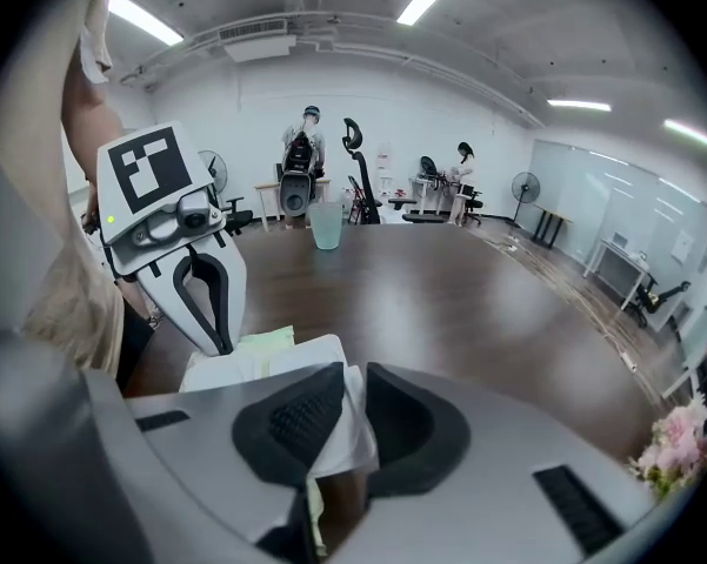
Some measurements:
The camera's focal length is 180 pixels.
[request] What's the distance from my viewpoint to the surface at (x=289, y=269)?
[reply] The z-distance from the camera to the surface at (x=289, y=269) is 0.35 meters.
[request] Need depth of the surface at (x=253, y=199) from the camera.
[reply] The camera is separated from the surface at (x=253, y=199) by 2.73 meters.
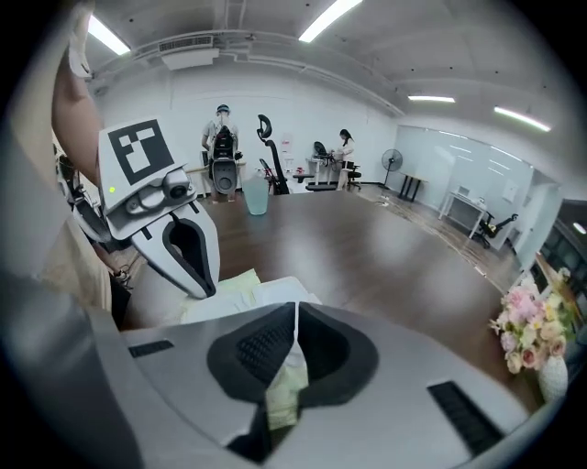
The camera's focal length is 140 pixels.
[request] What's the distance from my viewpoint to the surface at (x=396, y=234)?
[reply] The z-distance from the camera to the surface at (x=396, y=234) is 0.37 meters.
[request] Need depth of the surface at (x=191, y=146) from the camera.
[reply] The camera is separated from the surface at (x=191, y=146) by 2.15 meters.
